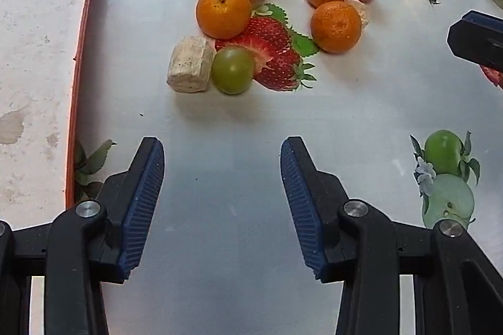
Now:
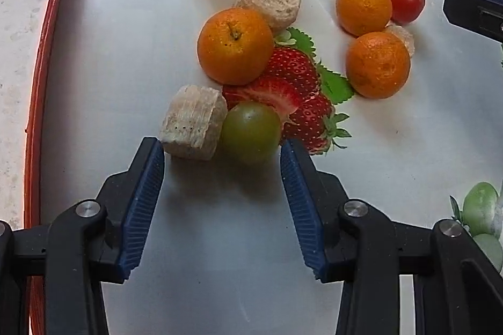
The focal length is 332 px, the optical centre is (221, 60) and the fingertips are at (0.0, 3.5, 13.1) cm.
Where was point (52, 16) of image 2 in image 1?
out of view
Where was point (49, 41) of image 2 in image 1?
[88, 10]
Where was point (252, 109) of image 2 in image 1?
[234, 49]
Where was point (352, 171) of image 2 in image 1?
[317, 108]
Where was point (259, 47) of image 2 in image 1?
[240, 8]
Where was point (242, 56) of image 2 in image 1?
[227, 14]
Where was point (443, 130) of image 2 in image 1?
[401, 83]
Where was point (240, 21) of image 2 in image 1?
out of view
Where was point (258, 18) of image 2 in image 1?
out of view
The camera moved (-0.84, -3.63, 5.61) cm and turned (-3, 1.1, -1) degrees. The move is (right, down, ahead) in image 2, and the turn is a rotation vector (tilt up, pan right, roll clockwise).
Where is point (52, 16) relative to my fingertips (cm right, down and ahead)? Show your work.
Same point in image 1: out of view, so can't triangulate
Depth ≈ 13.6 cm
Right of the camera ≈ -7.6 cm
Down from the camera ≈ -2.0 cm
From the fingertips = (right, down, depth) - fingertips = (-7.6, -2.0, 13.6) - (0.0, 3.5, 13.1) = (-7.6, -5.5, 0.5) cm
Between the fingers? no
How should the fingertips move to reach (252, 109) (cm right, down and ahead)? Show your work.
Same point in image 1: (234, 49)
Lens distortion: small
Corrected for the turn = (234, 49) rotated by (3, -1.1, 1) degrees = (228, 32)
Disparity in y = 32 - 109 = -77 px
Pixels from centre = 32 - 60 = -28 px
Depth = (focal length * move down - pixels from centre * move ahead) / disparity = (332 * (-3.63) - (-28) * 5.61) / (-77) = (-1205.16 - (-157.08)) / (-77) = -1048.08 / (-77) = 13.6 cm
Right of the camera = (x - centre x) * depth / focal length = (252 - 221) * 13.6 / 332 = 1.3 cm
Down from the camera = (y - centre y) * depth / focal length = (109 - 60) * 13.6 / 332 = 2.0 cm
From the fingertips = (right, down, depth) - fingertips = (1.3, 2.0, 13.6) - (0.0, 3.5, 13.1) = (1.3, -1.5, 0.5) cm
Between the fingers? maybe
